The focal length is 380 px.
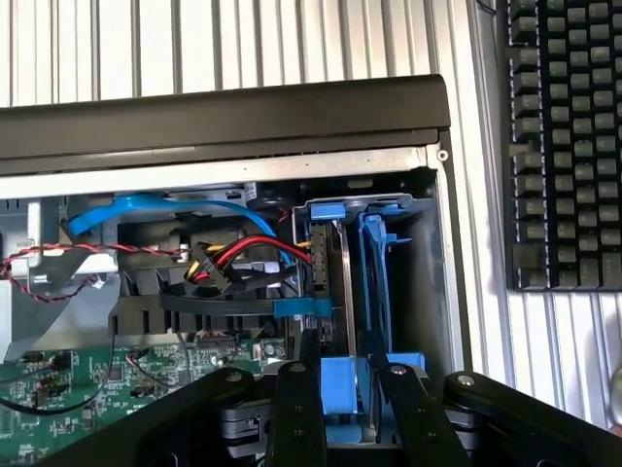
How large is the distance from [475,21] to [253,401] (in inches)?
15.32

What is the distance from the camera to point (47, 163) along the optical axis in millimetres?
178

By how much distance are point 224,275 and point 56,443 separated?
0.29 m

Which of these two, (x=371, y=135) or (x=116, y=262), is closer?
(x=371, y=135)

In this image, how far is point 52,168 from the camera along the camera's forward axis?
0.582ft

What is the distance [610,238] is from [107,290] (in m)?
0.42

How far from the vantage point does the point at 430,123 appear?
172 millimetres

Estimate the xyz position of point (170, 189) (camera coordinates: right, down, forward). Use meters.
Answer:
(-0.065, -0.023, 0.178)

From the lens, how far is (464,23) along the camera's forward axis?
0.35 m

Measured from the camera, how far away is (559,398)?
327 mm

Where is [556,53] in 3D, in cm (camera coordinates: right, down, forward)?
(20.1, -15.0, 30.9)

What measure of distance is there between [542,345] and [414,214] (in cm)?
20.7

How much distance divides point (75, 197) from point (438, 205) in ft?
0.58

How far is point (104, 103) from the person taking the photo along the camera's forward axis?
18.4 cm

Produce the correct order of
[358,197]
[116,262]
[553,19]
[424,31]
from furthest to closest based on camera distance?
[424,31], [553,19], [116,262], [358,197]

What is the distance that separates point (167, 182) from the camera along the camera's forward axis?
0.575ft

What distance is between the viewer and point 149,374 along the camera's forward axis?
307mm

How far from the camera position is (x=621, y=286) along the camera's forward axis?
30.1 cm

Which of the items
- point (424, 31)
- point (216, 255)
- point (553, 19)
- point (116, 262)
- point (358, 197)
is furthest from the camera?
point (424, 31)

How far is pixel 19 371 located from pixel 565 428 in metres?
0.39

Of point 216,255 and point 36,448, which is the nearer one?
point 216,255

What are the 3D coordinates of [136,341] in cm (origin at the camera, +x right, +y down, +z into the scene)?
(-14.8, 8.9, 32.4)

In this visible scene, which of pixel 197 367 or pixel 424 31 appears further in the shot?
pixel 424 31
